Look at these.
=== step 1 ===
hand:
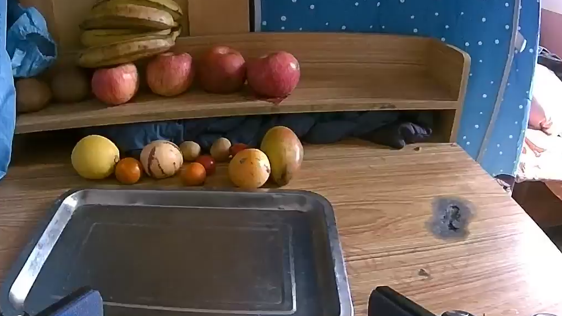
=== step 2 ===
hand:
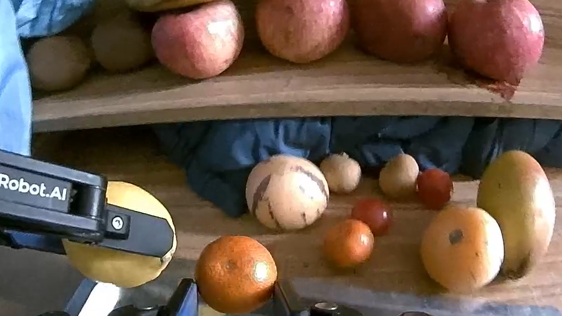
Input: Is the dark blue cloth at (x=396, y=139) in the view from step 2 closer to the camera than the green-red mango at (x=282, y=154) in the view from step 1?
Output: Yes.
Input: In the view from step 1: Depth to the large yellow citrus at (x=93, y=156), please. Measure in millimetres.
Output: 479
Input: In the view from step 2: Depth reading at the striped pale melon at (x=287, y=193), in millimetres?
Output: 241
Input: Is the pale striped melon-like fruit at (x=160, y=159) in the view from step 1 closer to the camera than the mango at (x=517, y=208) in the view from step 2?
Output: No.
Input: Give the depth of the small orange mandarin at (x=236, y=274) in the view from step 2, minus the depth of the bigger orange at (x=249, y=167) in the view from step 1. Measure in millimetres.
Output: -322
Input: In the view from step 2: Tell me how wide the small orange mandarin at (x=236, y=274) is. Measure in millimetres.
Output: 29
